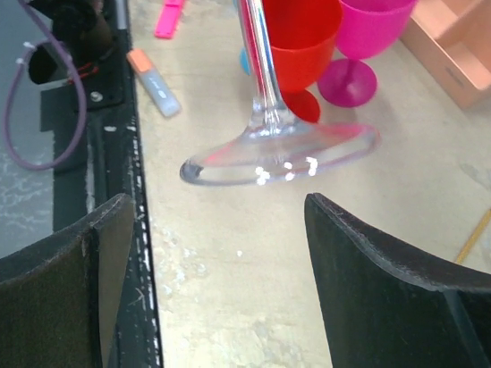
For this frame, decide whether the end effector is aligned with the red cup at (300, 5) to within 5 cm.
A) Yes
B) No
B

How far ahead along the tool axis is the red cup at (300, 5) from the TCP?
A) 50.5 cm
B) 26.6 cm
B

